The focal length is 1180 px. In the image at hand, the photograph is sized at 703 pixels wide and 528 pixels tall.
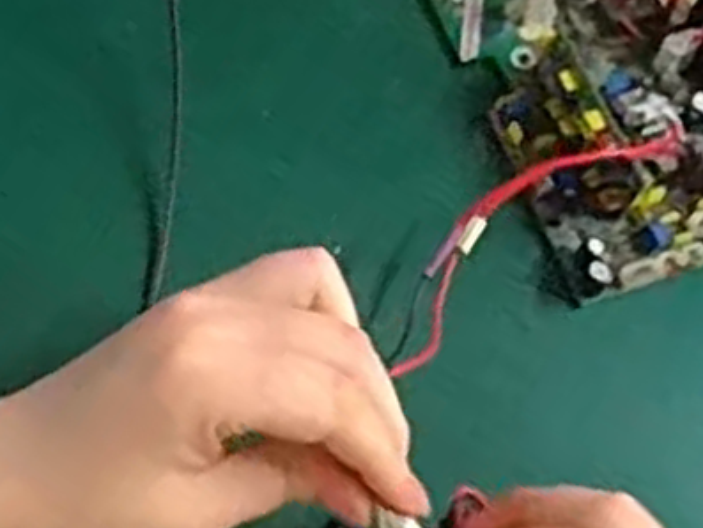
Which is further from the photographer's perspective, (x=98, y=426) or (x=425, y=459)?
(x=425, y=459)

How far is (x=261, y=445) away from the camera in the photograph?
0.35 meters

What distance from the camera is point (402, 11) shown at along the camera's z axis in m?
0.48

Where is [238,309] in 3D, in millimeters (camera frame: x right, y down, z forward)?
(-32, 13, 334)

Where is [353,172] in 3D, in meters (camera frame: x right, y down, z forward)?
(0.000, -0.035, 0.450)

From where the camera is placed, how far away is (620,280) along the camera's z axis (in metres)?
0.44

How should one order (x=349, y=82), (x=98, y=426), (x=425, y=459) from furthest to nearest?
(x=349, y=82) → (x=425, y=459) → (x=98, y=426)

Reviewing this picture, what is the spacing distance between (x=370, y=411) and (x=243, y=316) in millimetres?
44

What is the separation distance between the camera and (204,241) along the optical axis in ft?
1.41

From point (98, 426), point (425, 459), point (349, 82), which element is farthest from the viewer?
point (349, 82)

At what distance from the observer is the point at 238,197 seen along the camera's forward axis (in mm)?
438

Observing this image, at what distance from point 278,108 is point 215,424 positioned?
16.9 cm

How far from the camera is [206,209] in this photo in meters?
0.43

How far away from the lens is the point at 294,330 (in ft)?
1.10

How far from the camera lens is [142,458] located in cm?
32.5

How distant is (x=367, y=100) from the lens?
460 mm

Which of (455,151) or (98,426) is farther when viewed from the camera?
(455,151)

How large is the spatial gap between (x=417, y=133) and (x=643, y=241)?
0.09 metres

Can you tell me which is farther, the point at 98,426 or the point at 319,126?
the point at 319,126

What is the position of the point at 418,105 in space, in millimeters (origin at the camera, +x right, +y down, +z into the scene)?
(25, -62, 462)

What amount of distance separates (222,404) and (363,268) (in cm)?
13.4

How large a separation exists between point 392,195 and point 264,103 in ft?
0.20
